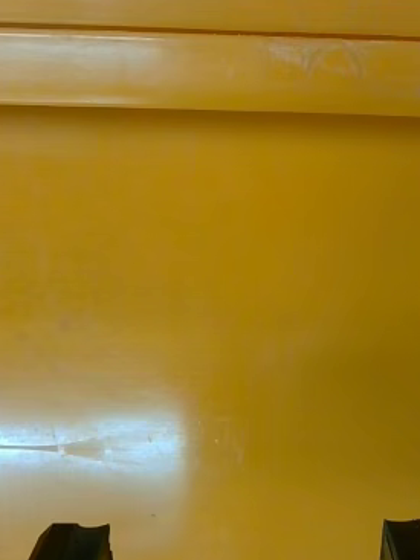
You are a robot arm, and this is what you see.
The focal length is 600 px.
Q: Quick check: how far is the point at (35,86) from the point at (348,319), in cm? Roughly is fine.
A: 13 cm
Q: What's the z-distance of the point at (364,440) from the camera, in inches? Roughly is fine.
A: 9 in
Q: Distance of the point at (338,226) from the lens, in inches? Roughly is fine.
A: 8 in
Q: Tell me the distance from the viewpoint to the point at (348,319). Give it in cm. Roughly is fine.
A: 21 cm
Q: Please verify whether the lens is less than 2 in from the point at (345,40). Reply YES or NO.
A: NO
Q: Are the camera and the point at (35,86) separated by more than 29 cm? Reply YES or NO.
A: NO
